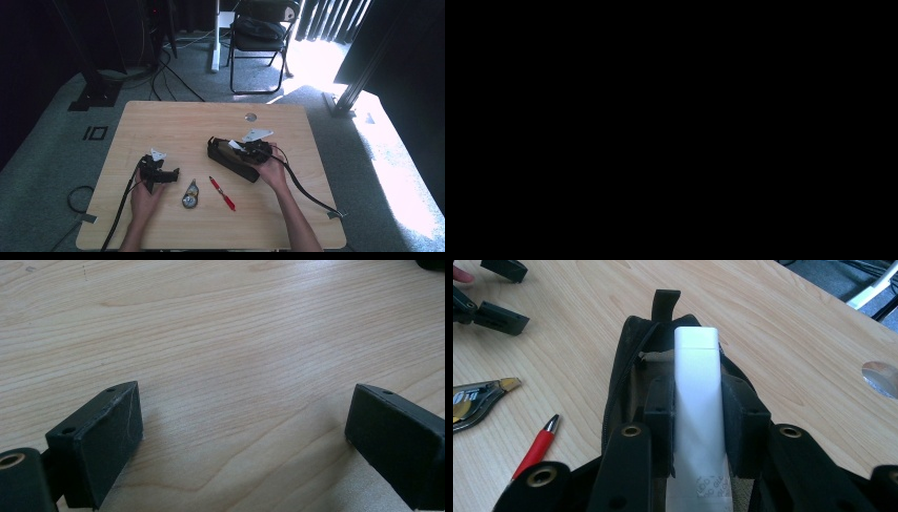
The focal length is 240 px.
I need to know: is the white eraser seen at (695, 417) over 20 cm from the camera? No
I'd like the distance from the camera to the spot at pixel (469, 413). 18.4 cm
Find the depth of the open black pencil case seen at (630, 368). 14.3 cm
